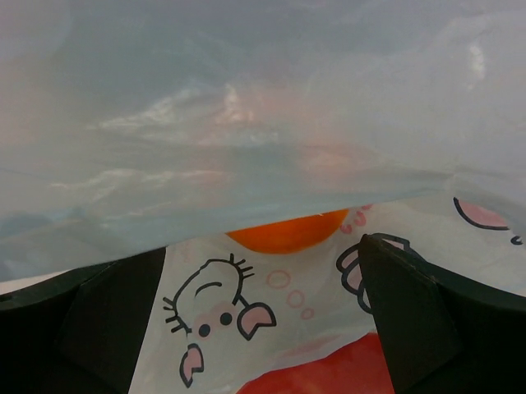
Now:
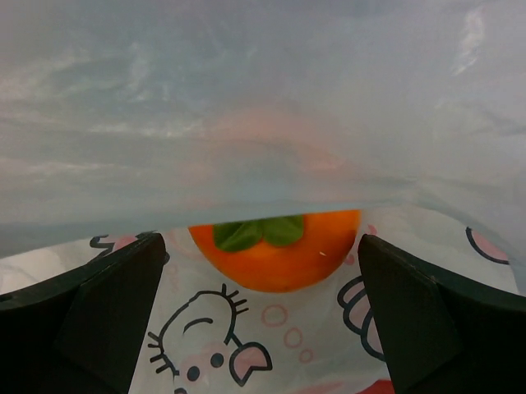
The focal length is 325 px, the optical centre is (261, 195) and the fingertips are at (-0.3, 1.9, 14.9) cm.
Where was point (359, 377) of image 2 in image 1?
[354, 331]
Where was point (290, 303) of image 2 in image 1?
[293, 269]
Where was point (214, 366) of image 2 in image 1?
[223, 324]
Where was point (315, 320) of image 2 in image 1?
[315, 283]
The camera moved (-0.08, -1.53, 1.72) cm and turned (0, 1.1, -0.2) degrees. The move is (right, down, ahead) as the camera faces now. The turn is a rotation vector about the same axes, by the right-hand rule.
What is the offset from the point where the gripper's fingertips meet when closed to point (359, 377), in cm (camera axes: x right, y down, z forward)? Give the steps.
Match in image 1: (354, 331)
Lens distortion: small
Corrected for the turn = (354, 331) rotated by (0, -1.1, 0.2) degrees = (347, 331)
Parallax in y = 331 − 377 = -46 px
Pixels from centre = 331 − 195 = 136 px
Depth = (focal length × move down − pixels from centre × move ahead) / parallax = (325 × (-1.53) − 136 × 1.72) / (-46) = (-497.25 − 233.92) / (-46) = -731.17 / (-46) = 15.9 cm
Right of the camera = (x − centre x) × depth / focal length = (359 − 261) × 15.9 / 325 = 4.8 cm
Down from the camera = (y − centre y) × depth / focal length = (377 − 195) × 15.9 / 325 = 8.9 cm
Offset = (right, down, depth) − fingertips = (4.8, 8.9, 15.9) − (-0.3, 1.9, 14.9) = (5.1, 7.0, 1.0) cm
Would closing now pinch that exact spot? no
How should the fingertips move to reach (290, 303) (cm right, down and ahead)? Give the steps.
Match in image 1: (293, 269)
Lens distortion: small
Corrected for the turn = (293, 269) rotated by (0, -1.1, 0.2) degrees = (286, 269)
Parallax in y = 269 − 303 = -34 px
Pixels from centre = 269 − 195 = 74 px
Depth = (focal length × move down − pixels from centre × move ahead) / parallax = (325 × (-1.53) − 74 × 1.72) / (-34) = (-497.25 − 127.28) / (-34) = -624.53 / (-34) = 18.4 cm
Right of the camera = (x − centre x) × depth / focal length = (290 − 261) × 18.4 / 325 = 1.6 cm
Down from the camera = (y − centre y) × depth / focal length = (303 − 195) × 18.4 / 325 = 6.1 cm
Offset = (right, down, depth) − fingertips = (1.6, 6.1, 18.4) − (-0.3, 1.9, 14.9) = (1.9, 4.2, 3.5) cm
Would closing now pinch that exact spot? no
